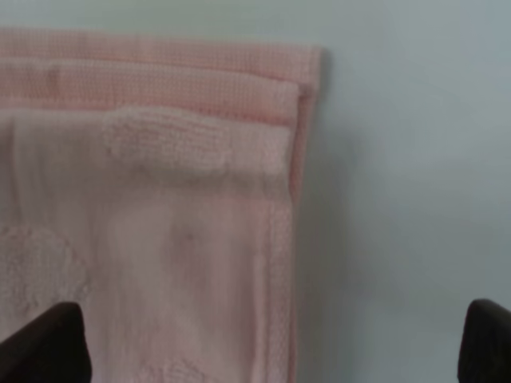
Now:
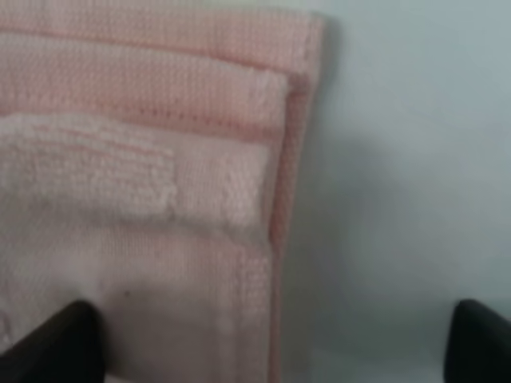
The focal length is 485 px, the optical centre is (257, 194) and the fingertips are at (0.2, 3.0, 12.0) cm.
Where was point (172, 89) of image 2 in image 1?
[222, 95]
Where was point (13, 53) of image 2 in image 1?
[117, 73]
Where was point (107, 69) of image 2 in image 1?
[180, 82]
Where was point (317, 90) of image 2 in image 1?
[318, 94]
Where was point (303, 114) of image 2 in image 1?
[308, 111]
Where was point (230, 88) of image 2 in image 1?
[261, 93]
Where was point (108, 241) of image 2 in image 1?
[179, 197]
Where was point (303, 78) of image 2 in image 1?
[308, 86]
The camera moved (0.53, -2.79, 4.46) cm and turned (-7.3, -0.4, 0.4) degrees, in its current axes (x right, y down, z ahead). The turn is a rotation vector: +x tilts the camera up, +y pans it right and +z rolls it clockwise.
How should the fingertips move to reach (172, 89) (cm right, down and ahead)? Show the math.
In image 1: (222, 95)
Lens distortion: small
Corrected for the turn = (222, 95) rotated by (7.3, 0.4, -0.4) degrees = (223, 29)
Disparity in y = 29 - 89 = -60 px
Pixels from centre = 29 - 194 = -165 px
Depth = (focal length · move down - pixels from centre · move ahead) / disparity = (485 · (-2.79) - (-165) · 4.46) / (-60) = (-1353.15 - (-735.9)) / (-60) = -617.25 / (-60) = 10.3 cm
Right of the camera = (x - centre x) · depth / focal length = (172 - 257) · 10.3 / 485 = -1.8 cm
Down from the camera = (y - centre y) · depth / focal length = (89 - 194) · 10.3 / 485 = -2.2 cm
From the fingertips = (right, down, depth) - fingertips = (-1.8, -2.2, 10.3) - (0.2, 3.0, 12.0) = (-2.0, -5.2, -1.7) cm
Between the fingers? no
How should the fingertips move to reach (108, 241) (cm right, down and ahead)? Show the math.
In image 1: (179, 197)
Lens distortion: small
Corrected for the turn = (179, 197) rotated by (7.3, 0.4, -0.4) degrees = (182, 135)
Disparity in y = 135 - 241 = -106 px
Pixels from centre = 135 - 194 = -59 px
Depth = (focal length · move down - pixels from centre · move ahead) / disparity = (485 · (-2.79) - (-59) · 4.46) / (-106) = (-1353.15 - (-263.14)) / (-106) = -1090.01 / (-106) = 10.3 cm
Right of the camera = (x - centre x) · depth / focal length = (108 - 257) · 10.3 / 485 = -3.2 cm
Down from the camera = (y - centre y) · depth / focal length = (241 - 194) · 10.3 / 485 = 1.0 cm
From the fingertips = (right, down, depth) - fingertips = (-3.2, 1.0, 10.3) - (0.2, 3.0, 12.0) = (-3.4, -2.0, -1.7) cm
Between the fingers? no
